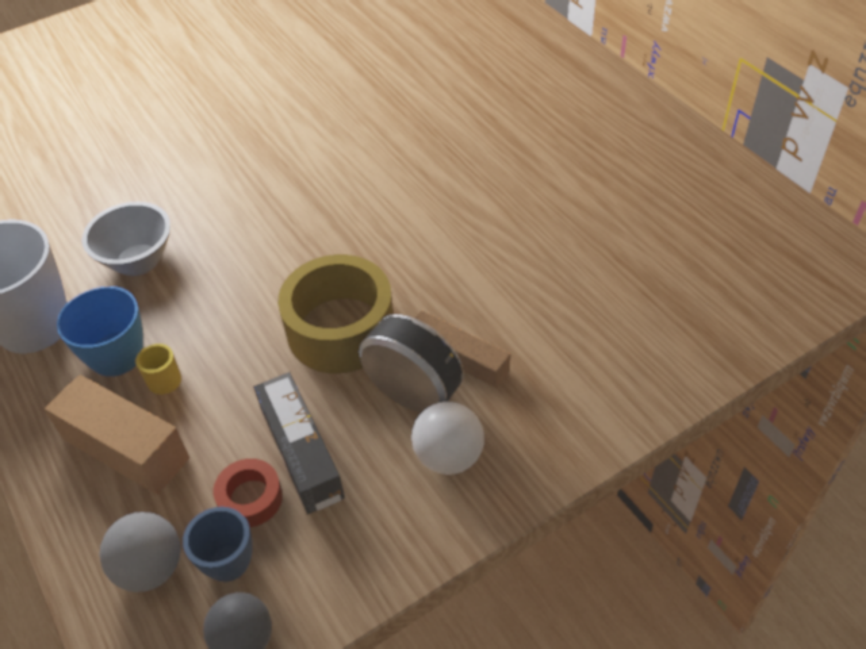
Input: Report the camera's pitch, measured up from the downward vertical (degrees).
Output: Approx. 40 degrees
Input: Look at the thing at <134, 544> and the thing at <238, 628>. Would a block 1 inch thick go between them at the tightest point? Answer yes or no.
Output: Yes
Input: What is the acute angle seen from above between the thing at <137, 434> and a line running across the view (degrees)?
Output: Approx. 31 degrees
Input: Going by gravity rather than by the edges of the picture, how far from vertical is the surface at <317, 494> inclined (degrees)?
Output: Approx. 1 degree
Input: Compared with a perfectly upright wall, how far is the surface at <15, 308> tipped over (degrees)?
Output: Approx. 6 degrees
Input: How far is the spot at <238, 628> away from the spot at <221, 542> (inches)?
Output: Approx. 4 inches
